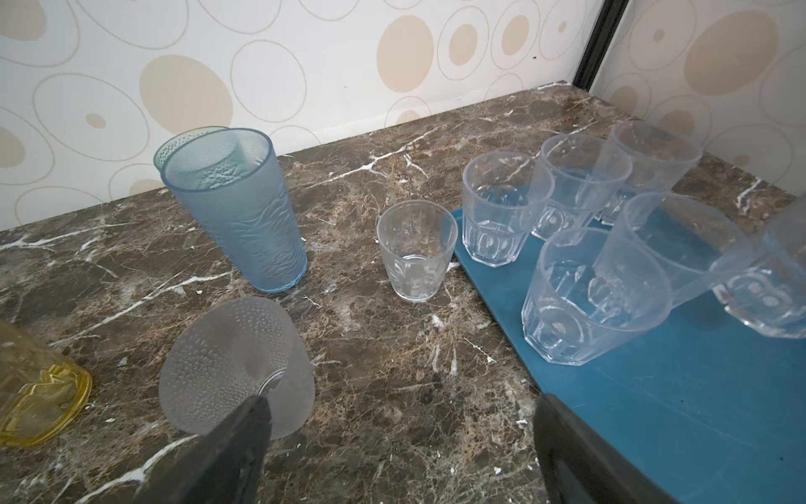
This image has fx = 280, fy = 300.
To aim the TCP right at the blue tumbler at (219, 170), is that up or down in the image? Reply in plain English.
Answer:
Shift up, then it points at the blue tumbler at (219, 170).
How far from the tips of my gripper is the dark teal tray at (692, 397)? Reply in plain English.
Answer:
Roughly 28.4 cm.
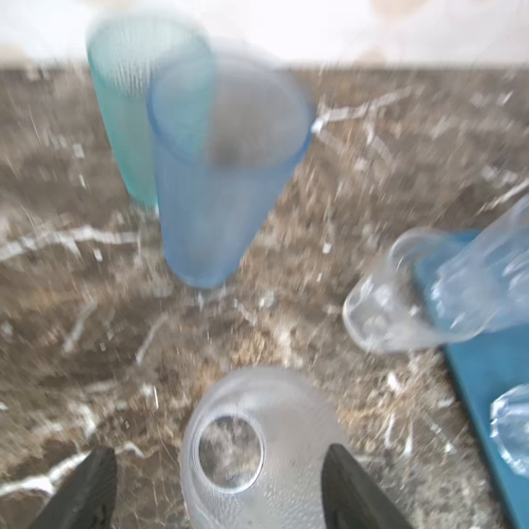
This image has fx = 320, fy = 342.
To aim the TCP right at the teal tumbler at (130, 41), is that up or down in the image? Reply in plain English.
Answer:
Shift up, then it points at the teal tumbler at (130, 41).
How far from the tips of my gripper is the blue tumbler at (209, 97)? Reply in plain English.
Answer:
Roughly 17.9 cm.
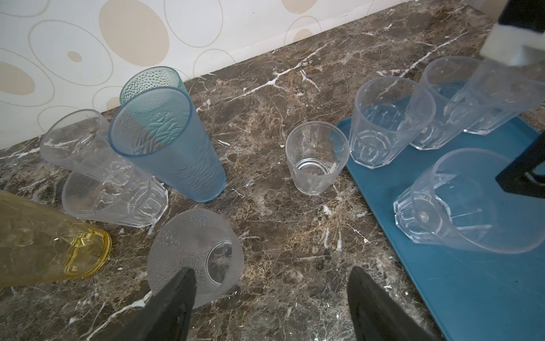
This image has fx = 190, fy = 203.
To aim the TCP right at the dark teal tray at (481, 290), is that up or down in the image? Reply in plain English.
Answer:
Shift down, then it points at the dark teal tray.
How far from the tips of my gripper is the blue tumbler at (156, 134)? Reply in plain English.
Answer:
Roughly 22.5 cm.
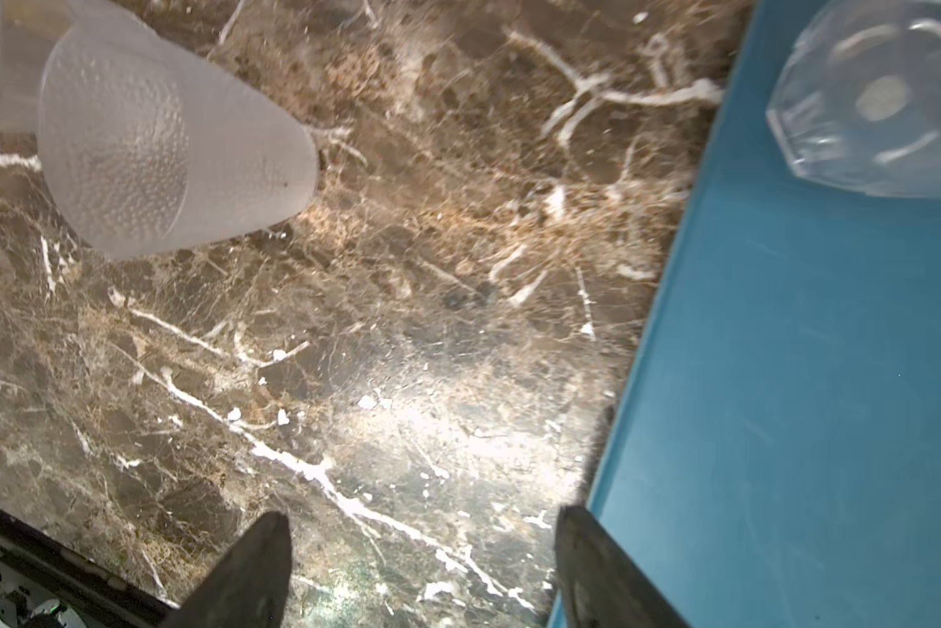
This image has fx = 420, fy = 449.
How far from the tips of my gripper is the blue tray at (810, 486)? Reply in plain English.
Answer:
Roughly 18.7 cm.
